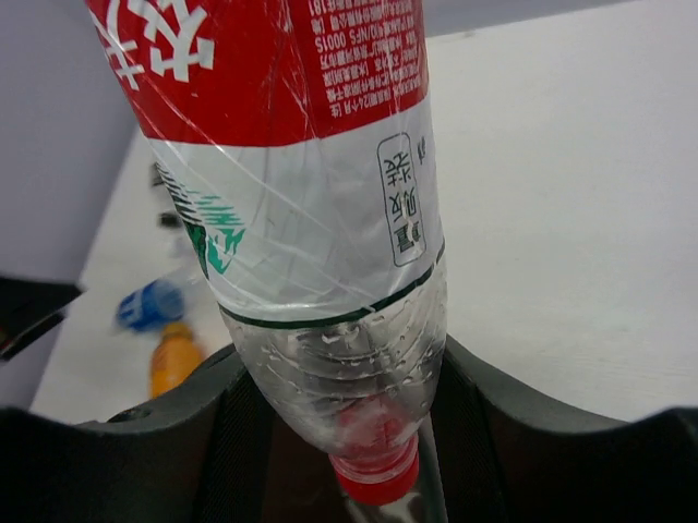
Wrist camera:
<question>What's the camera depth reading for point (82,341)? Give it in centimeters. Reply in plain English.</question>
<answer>Roughly 69.7 centimeters from the viewpoint.</answer>
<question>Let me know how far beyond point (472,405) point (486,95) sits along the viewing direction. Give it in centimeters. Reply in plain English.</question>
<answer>45.1 centimeters more distance.</answer>
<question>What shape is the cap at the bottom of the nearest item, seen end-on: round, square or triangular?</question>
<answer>Round</answer>
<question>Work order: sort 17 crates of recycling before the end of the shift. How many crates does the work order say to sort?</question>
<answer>17 crates</answer>
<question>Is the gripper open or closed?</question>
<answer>Closed</answer>
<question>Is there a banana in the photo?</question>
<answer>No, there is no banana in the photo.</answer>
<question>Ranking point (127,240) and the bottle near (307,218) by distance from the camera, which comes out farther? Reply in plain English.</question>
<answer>It's point (127,240).</answer>
